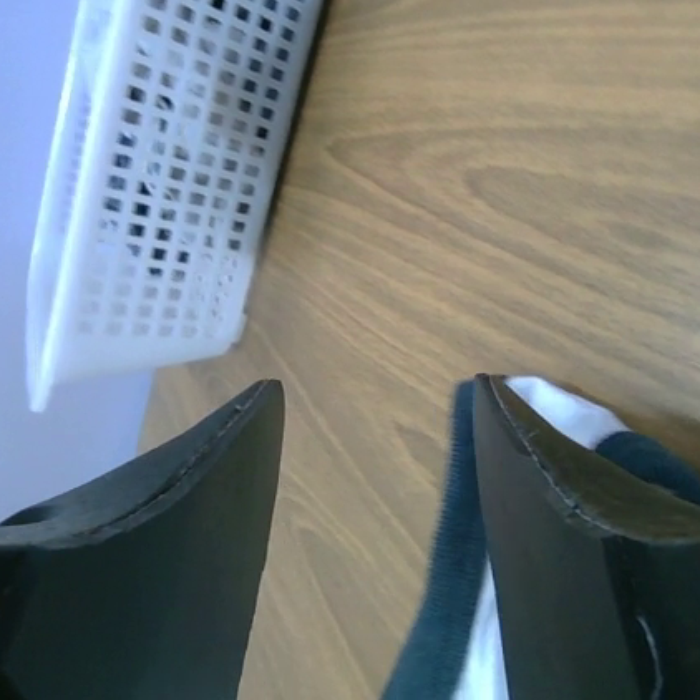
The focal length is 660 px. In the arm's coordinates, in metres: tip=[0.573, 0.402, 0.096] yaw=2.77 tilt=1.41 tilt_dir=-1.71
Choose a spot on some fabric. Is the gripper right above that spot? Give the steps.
Fabric: pixel (453, 649)
Spot straight below the gripper: (548, 422)
Offset right in the image ≈ -0.044 m
Offset up in the image ≈ -0.057 m
Image right, in the arm's axes = (cos(yaw), sin(yaw)) = (cos(2.77), sin(2.77)) = (-0.932, 0.363)
Image up, in the arm's axes = (-sin(yaw), cos(yaw)) = (-0.363, -0.932)
Move = offset right × image right + offset up × image up = -0.044 × (-0.932, 0.363) + (-0.057) × (-0.363, -0.932) = (0.062, 0.037) m
Goal = tip + move = (0.573, 0.402) + (0.062, 0.037) = (0.635, 0.439) m
Distance to move = √(0.062² + 0.037²) = 0.072 m
Lined up (within 0.02 m)? 0.072 ≥ 0.02, so no
